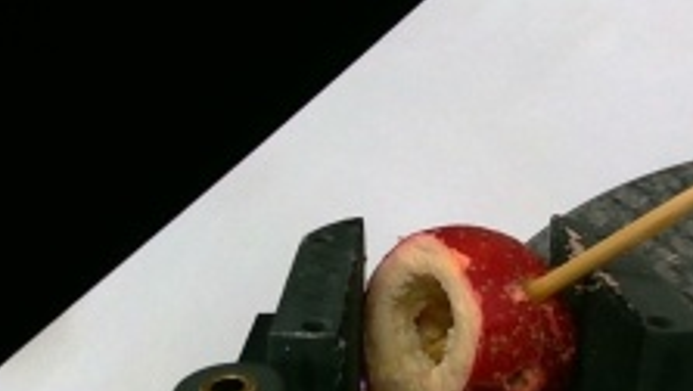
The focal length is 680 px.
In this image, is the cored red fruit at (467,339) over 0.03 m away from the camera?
Yes
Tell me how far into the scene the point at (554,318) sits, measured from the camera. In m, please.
0.08 m
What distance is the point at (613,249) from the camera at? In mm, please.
81 mm
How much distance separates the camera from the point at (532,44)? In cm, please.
41 cm
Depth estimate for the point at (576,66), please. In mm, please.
371 mm
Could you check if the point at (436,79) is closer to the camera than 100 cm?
Yes
